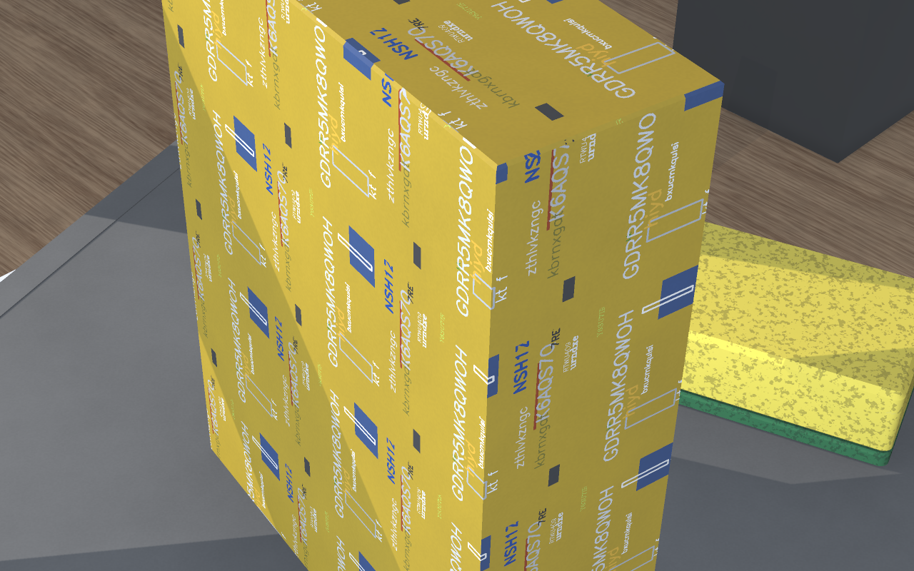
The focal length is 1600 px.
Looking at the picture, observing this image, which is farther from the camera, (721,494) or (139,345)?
(139,345)

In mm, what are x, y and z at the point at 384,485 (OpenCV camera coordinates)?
(-19, 51, 408)

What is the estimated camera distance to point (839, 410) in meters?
0.516

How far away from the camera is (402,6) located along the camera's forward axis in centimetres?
35.3

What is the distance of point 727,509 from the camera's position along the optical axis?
0.507m

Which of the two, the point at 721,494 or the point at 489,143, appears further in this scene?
the point at 721,494

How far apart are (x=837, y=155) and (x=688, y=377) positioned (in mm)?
2399

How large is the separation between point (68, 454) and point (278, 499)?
8.3 centimetres

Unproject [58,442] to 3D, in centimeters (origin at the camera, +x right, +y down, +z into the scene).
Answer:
(-13.1, 5.2, 52.6)

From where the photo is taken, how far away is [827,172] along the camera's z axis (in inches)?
111.52

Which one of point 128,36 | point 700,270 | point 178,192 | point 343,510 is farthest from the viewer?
point 128,36

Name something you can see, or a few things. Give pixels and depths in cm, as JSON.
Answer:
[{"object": "sponge", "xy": [800, 344], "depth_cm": 52.1}]

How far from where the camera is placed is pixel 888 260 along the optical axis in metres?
2.637

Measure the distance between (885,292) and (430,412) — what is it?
0.762ft

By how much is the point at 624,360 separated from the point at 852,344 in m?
0.181

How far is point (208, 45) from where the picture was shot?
1.326 ft

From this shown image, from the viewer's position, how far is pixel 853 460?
0.526 m

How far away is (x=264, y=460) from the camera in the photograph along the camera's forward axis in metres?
0.482
